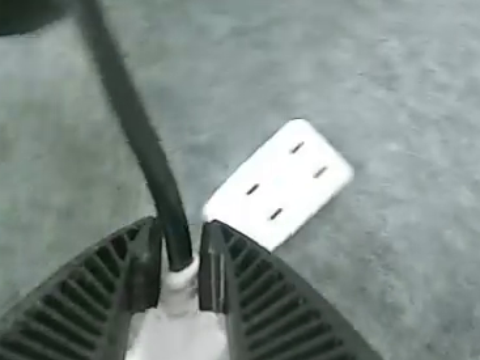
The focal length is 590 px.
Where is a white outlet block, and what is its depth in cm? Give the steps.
Location: (279, 185)
Edges: (247, 160), (305, 222)
Apparent size = sqrt((305 - 247)^2 + (222 - 160)^2) = 85 px
Real size ≈ 3.0 cm
Depth = focal length * real size / apparent size = 590 * 3.0 / 85 = 20.8 cm
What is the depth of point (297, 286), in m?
0.107
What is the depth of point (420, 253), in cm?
22.9
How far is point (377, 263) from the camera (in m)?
0.227
